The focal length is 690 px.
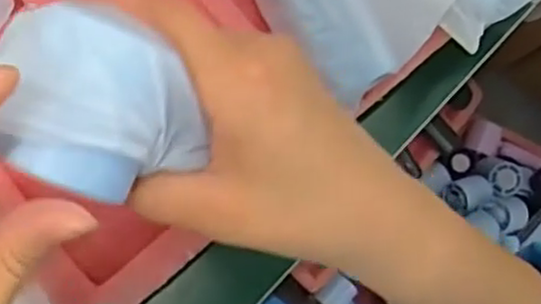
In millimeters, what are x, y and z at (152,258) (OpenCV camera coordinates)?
(-66, 58, 381)

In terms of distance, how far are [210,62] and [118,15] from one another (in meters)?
0.036

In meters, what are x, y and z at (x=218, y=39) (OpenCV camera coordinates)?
(-0.018, -0.039, 0.236)

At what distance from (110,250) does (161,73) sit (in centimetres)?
19.3

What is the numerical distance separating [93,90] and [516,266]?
0.215 metres

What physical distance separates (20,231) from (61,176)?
0.033 metres

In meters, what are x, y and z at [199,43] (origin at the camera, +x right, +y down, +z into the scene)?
(-0.025, -0.038, 0.234)

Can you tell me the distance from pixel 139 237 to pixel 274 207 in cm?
17.1

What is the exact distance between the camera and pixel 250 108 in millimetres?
235

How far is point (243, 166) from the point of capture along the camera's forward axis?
247 millimetres

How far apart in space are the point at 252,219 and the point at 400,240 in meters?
0.054

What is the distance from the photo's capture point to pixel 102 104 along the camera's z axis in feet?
0.711

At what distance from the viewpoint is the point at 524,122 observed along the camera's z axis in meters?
1.258

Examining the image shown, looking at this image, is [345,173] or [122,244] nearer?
[345,173]

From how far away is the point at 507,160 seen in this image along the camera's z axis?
44.39 inches

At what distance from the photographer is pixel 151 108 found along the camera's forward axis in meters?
0.231

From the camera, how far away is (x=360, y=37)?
375mm

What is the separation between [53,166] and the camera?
0.753 feet

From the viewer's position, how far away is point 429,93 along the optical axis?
0.454 m

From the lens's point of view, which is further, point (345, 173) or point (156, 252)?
point (156, 252)
